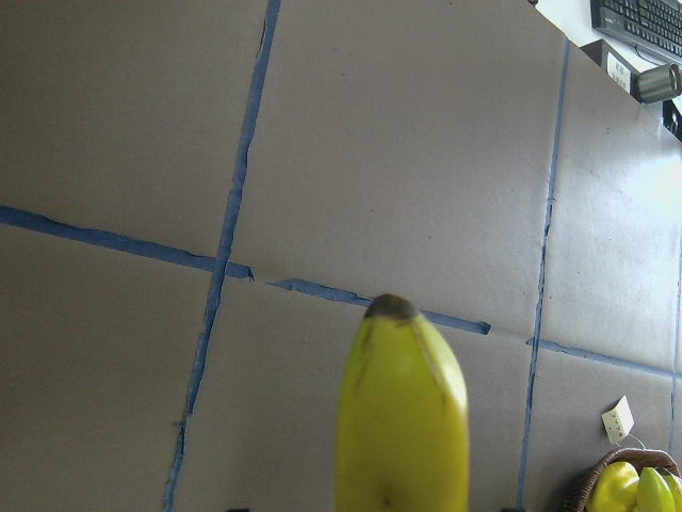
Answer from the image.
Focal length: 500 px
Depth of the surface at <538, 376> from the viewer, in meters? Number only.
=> 0.575
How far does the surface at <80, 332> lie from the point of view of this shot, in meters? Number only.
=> 0.298
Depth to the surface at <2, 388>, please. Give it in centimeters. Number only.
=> 27.4
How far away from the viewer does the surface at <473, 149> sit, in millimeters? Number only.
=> 523
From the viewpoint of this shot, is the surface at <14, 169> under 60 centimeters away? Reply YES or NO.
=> YES
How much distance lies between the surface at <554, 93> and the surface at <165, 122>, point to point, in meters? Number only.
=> 0.493
